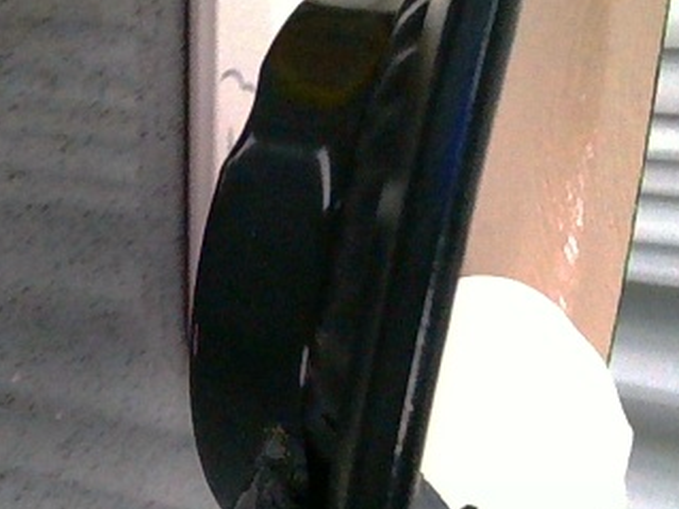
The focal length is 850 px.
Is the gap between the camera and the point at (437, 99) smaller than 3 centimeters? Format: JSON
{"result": false}

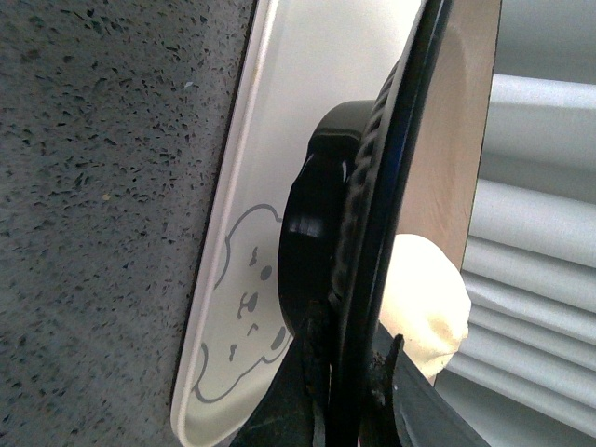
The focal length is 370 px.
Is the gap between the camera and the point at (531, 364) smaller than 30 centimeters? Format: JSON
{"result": false}

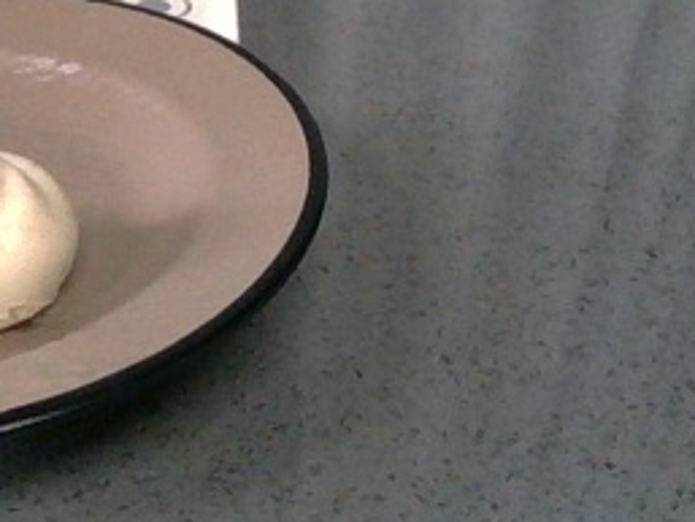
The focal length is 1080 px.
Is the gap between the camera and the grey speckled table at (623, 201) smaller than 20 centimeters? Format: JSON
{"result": false}

